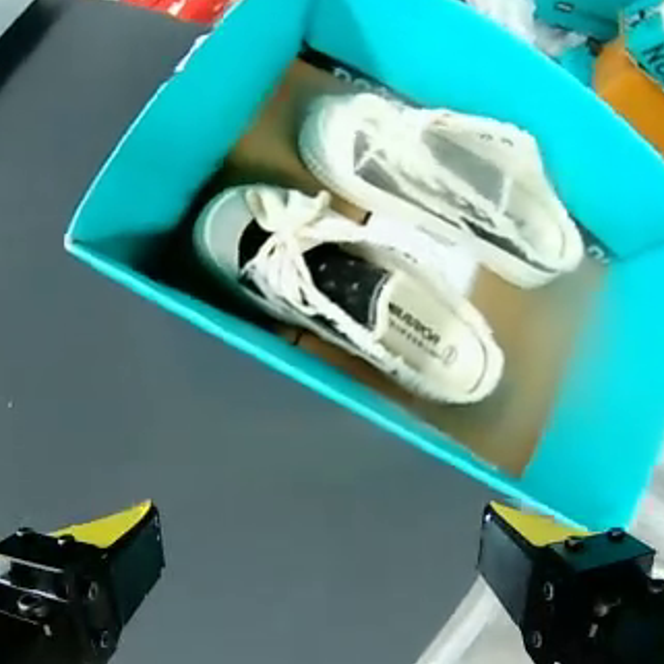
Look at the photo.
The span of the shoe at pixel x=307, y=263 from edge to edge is 7.7 cm.
